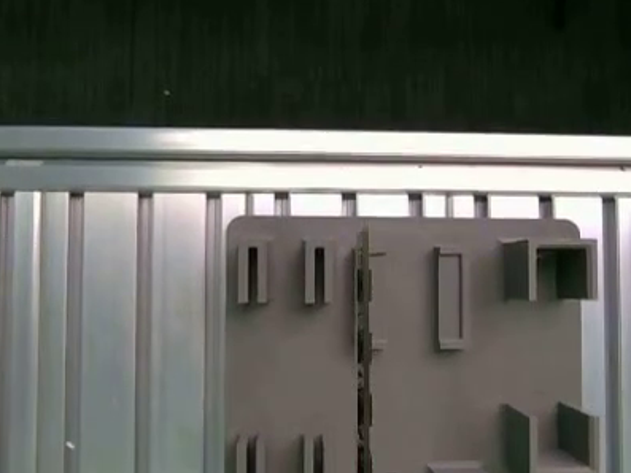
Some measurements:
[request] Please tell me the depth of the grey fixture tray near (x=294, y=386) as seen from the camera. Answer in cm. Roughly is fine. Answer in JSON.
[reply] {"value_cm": 36}
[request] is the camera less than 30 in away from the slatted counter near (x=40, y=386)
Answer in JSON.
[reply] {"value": true}
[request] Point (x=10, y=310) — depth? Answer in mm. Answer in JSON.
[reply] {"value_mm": 360}
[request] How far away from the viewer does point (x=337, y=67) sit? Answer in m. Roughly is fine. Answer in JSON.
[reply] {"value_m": 1.20}
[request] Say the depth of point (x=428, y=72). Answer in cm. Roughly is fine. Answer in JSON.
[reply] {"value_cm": 121}
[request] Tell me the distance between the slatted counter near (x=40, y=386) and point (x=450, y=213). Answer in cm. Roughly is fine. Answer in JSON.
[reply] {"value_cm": 26}
